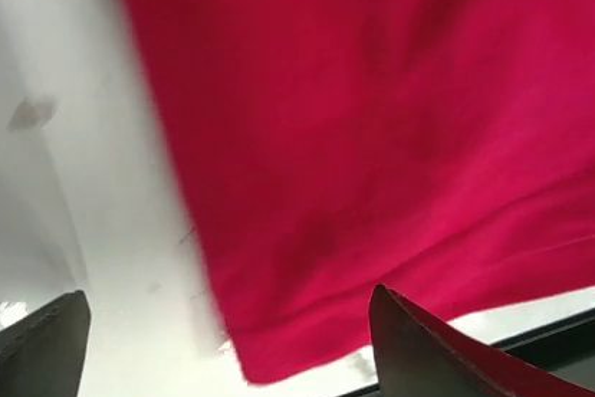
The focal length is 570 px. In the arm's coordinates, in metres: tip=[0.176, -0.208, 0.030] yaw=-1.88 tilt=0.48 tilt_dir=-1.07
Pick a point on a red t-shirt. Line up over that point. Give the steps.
Red t-shirt: at (414, 85)
Where the gripper would land: (203, 265)
Offset right in the picture ≈ 0.059 m
Offset up in the picture ≈ 0.049 m
Picture right, in the arm's axes = (cos(yaw), sin(yaw)) = (cos(-1.88), sin(-1.88)) = (-0.304, -0.953)
Picture up, in the arm's axes = (-sin(yaw), cos(yaw)) = (0.953, -0.304)
Move = offset right * picture right + offset up * picture up = 0.059 * (-0.304, -0.953) + 0.049 * (0.953, -0.304) = (0.029, -0.071) m
New position = tip + move = (0.176, -0.208) + (0.029, -0.071) = (0.205, -0.279) m
Distance to move = sqrt(0.029^2 + (-0.071)^2) = 0.077 m
Lined up already (within 0.02 m)? 0.077 >= 0.02, so no
